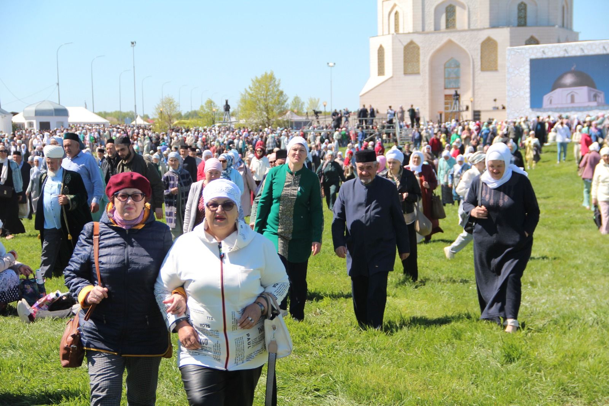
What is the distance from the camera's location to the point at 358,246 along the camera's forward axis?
662 cm

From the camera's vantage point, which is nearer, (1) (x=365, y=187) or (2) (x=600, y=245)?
(1) (x=365, y=187)

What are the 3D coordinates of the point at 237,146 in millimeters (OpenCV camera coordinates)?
(-4398, -3701, 44219)

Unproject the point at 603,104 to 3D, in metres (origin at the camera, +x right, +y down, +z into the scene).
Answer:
(23.60, -7.81, 53.38)

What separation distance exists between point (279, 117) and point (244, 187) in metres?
64.4

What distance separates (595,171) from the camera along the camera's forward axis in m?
13.5

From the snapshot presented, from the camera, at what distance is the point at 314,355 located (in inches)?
239

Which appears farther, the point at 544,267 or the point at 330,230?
the point at 330,230

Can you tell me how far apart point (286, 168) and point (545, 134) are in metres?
35.3

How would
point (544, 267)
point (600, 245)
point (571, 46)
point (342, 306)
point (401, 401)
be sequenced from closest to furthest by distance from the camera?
1. point (401, 401)
2. point (342, 306)
3. point (544, 267)
4. point (600, 245)
5. point (571, 46)

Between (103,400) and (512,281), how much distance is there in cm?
424

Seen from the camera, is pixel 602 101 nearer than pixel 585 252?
No

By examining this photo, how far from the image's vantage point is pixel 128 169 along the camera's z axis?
361 inches

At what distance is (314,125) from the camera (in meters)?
56.7

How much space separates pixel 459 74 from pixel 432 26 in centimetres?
571

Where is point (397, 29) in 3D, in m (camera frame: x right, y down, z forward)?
(9.90, -18.41, 71.56)

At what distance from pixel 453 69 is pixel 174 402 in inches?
2694

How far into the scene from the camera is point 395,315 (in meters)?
7.25

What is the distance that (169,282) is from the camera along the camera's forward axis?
367 cm

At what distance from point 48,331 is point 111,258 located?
3403 millimetres

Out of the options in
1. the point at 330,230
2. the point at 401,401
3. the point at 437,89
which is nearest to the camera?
the point at 401,401

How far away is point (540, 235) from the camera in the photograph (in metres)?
14.2

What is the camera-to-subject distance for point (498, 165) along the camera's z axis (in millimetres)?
6562
